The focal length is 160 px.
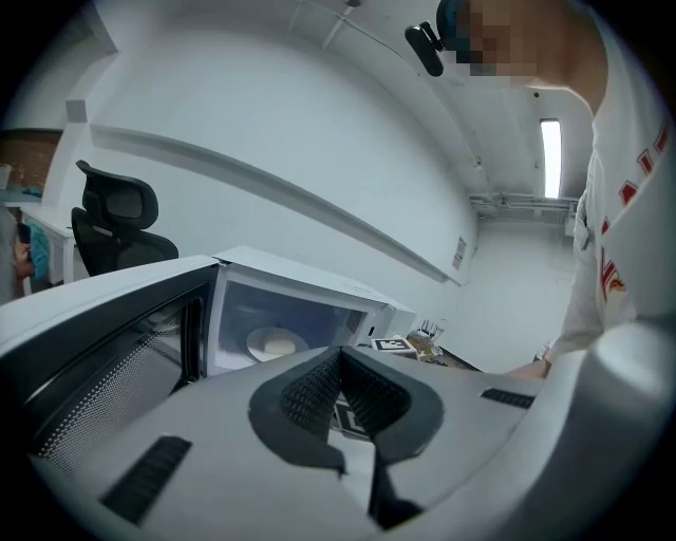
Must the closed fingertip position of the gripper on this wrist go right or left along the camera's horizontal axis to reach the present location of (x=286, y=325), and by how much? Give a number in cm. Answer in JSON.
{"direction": "left", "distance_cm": 17.9}

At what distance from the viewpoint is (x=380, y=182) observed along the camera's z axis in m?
1.403

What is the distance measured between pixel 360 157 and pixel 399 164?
1.687 ft

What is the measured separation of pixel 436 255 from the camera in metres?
2.069

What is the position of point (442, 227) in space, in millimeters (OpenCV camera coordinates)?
(1493, -611, 2011)

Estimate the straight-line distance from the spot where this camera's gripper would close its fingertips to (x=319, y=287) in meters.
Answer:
0.176

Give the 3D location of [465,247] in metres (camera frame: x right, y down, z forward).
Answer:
(2.401, -0.423, 2.525)

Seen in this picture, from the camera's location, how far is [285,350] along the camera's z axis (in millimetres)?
334

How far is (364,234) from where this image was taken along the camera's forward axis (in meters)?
1.611

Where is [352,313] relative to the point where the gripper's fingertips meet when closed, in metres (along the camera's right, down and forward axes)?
(0.028, 0.054, 0.278)

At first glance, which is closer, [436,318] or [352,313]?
[352,313]

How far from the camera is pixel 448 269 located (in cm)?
233.1

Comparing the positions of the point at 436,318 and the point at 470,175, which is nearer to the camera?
the point at 470,175

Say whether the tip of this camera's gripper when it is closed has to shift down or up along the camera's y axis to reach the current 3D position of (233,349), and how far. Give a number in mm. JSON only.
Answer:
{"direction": "down", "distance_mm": 121}

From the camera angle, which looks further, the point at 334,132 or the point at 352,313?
the point at 334,132

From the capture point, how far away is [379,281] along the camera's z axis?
183.6 centimetres

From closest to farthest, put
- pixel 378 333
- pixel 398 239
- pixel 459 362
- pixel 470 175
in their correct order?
pixel 378 333, pixel 398 239, pixel 470 175, pixel 459 362

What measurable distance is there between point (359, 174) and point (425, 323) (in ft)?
8.394

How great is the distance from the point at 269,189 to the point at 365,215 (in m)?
0.855

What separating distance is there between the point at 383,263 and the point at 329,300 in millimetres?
1614

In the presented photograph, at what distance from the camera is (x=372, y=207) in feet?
4.657

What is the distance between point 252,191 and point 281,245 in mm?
490

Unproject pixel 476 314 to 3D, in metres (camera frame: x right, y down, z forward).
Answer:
(2.672, 0.851, 2.436)

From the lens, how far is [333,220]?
143.3cm

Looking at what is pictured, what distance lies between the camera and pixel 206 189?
3.015 ft

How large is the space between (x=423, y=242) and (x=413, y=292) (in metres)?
0.738

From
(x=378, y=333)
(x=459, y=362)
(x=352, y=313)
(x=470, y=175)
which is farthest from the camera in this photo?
(x=459, y=362)
